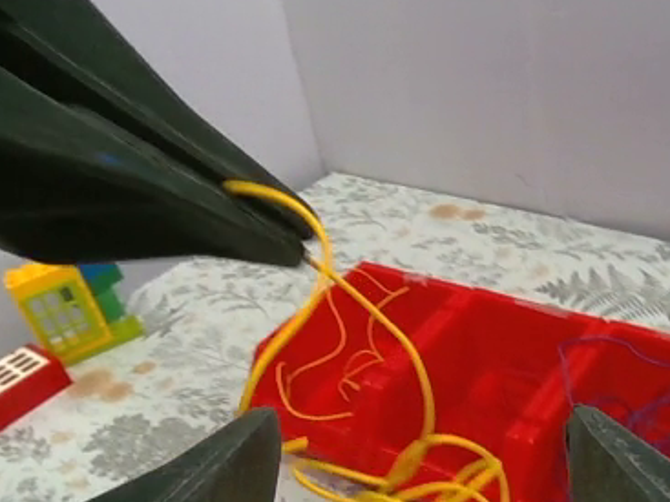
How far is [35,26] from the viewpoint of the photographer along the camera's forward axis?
0.537ft

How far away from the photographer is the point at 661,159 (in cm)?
69.8

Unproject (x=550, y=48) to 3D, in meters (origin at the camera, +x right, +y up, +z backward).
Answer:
(0.219, 0.205, -0.729)

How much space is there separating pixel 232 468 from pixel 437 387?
453 millimetres

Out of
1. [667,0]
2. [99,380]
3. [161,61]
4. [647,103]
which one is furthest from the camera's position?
[161,61]

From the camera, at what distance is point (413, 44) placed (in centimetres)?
85.7

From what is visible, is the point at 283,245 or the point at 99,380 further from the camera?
the point at 99,380

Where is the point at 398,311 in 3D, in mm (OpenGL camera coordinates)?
(58, -54, -639)

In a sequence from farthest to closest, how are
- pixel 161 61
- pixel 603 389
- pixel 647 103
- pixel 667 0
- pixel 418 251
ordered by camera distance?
1. pixel 161 61
2. pixel 418 251
3. pixel 647 103
4. pixel 667 0
5. pixel 603 389

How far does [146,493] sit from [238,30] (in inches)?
36.25

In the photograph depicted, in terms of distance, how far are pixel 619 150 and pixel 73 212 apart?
2.156 feet

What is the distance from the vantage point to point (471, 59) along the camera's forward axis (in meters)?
0.807

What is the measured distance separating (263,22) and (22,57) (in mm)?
847

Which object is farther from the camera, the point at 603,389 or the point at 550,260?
the point at 550,260

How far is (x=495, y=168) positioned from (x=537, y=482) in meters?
0.494

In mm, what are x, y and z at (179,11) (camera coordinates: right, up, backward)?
(-178, 278, -906)

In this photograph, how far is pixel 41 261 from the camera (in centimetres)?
20.5

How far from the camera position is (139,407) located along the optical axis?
2.244 ft

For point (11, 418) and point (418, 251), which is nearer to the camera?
point (11, 418)

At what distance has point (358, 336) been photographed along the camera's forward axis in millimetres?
636

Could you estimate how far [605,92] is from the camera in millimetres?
708

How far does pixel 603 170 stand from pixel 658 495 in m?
0.719

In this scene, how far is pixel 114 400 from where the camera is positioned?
0.702 m
